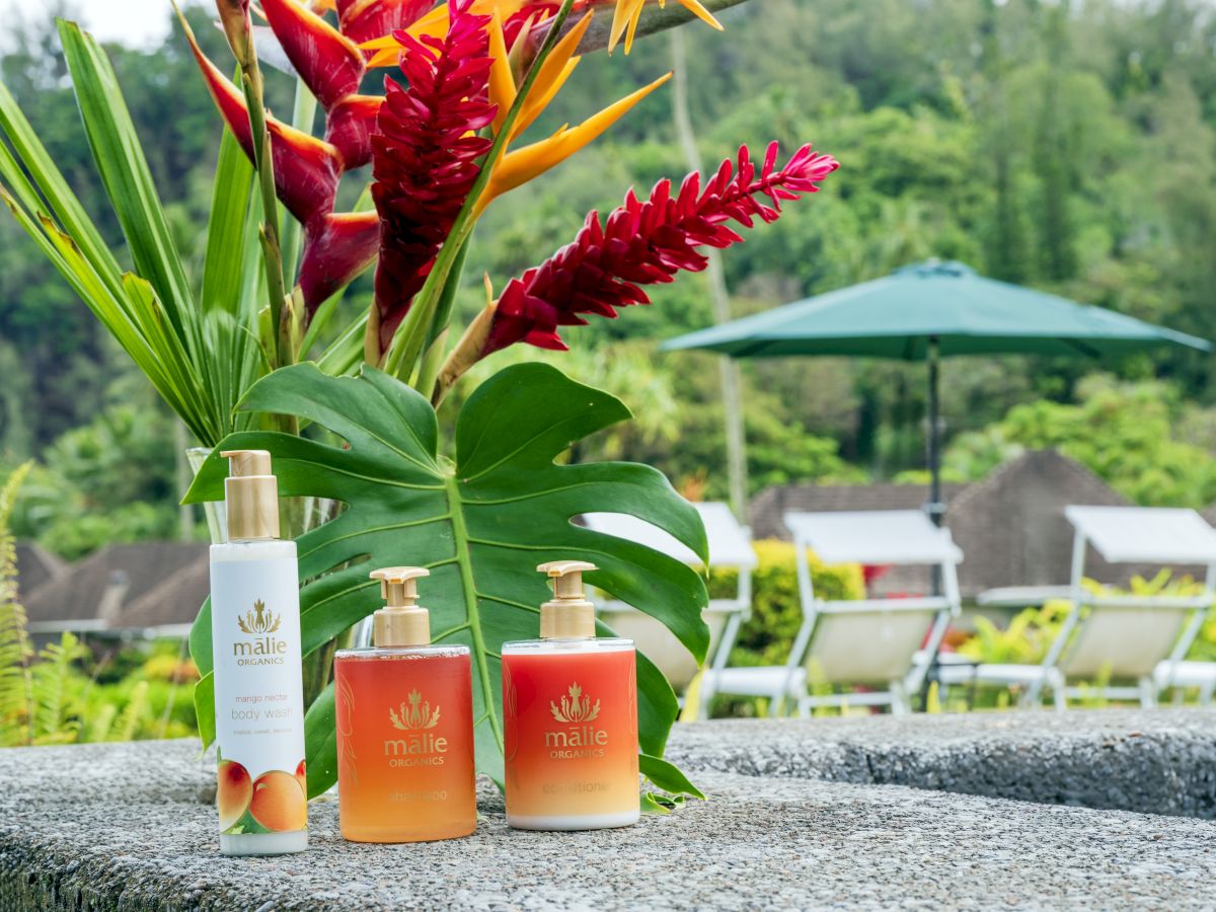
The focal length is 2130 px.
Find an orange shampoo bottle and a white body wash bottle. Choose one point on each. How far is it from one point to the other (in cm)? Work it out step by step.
Orange shampoo bottle: at (403, 728), depth ≈ 112.5 cm
White body wash bottle: at (257, 669), depth ≈ 111.4 cm
Gap across the image ≈ 8.2 cm
Depth gap = 112.5 - 111.4 = 1.1 cm
Total distance = √(gap across the image² + depth gap²) = √(8.2² + 1.1²) = 8.3 cm
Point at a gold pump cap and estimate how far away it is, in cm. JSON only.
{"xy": [250, 497], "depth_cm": 111.2}
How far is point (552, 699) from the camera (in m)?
1.146
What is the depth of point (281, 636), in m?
1.119
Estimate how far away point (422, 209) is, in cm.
124.4
